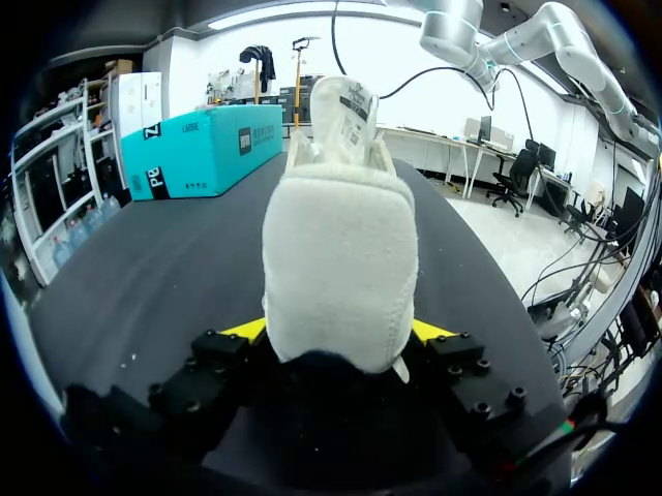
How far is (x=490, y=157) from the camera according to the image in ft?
8.469

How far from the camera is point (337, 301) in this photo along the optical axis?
0.199 feet

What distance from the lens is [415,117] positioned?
2.552 meters

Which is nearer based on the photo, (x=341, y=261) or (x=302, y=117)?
(x=341, y=261)

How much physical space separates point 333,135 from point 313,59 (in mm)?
3162

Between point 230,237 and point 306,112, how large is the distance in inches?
104.07

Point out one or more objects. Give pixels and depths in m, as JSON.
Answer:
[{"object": "shoe", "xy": [341, 259], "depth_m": 0.057}]

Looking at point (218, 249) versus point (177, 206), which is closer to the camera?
point (218, 249)

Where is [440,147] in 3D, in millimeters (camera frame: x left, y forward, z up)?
(-1557, 2774, 1433)

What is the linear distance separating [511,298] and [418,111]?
315.8 centimetres

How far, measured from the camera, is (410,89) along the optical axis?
2333 millimetres

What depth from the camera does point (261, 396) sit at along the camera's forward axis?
92 mm

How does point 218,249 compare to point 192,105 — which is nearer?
point 218,249

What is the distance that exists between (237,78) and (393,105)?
7.712ft

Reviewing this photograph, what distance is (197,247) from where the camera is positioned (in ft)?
0.711

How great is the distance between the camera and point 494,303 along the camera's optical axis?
16.6 centimetres

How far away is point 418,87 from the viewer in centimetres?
229.6

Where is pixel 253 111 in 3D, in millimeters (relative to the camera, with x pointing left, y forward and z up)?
(184, 399, 296)
